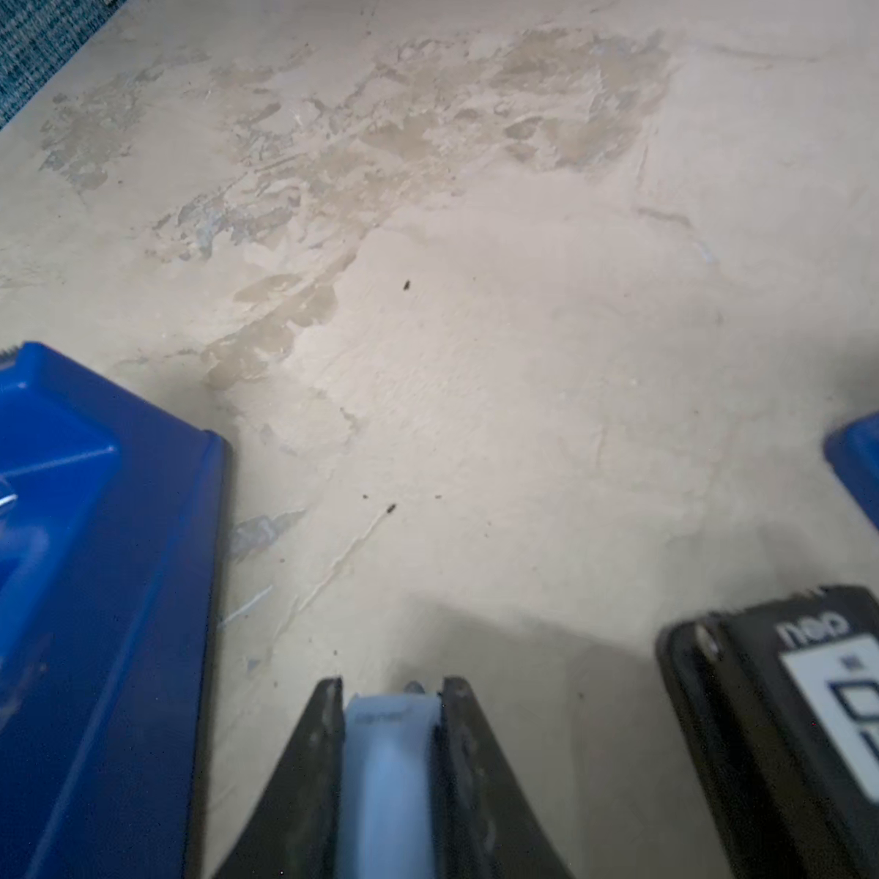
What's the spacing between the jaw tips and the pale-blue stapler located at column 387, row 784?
0.6 in.
